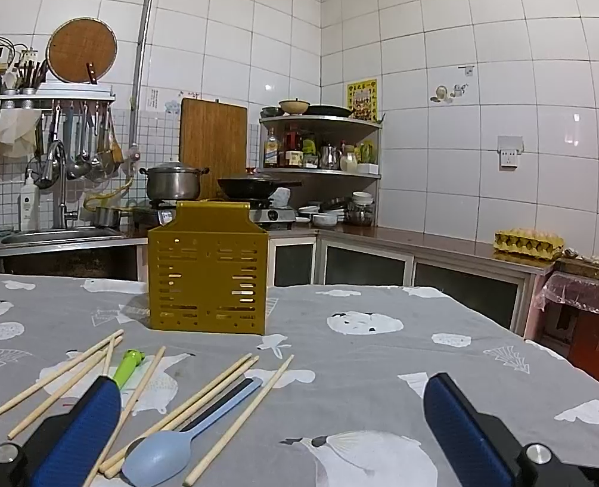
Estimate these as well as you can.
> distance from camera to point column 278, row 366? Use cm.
approximately 37.3 cm
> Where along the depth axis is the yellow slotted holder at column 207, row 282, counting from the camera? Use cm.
approximately 44.8 cm
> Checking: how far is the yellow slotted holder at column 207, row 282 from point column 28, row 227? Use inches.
approximately 55.5 in
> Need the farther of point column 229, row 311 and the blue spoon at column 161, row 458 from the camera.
point column 229, row 311
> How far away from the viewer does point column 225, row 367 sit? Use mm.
approximately 361 mm
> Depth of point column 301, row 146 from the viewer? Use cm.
approximately 223.5 cm
